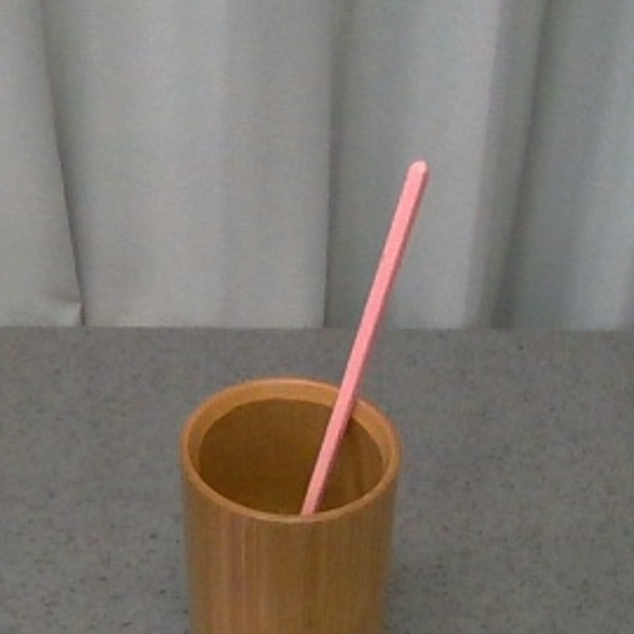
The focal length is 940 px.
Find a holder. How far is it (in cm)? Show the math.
Pixel: (292, 602)
Opposite edges: (189, 562), (388, 562)
Span in the image = 388 - 189 = 199 px
True span ≈ 7.5 cm
Depth = focal length × true span / span in the image = 940 × 7.5 / 199 = 35.4 cm
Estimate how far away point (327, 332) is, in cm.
65.2
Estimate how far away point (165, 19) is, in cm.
56.0
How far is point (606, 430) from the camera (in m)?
0.561
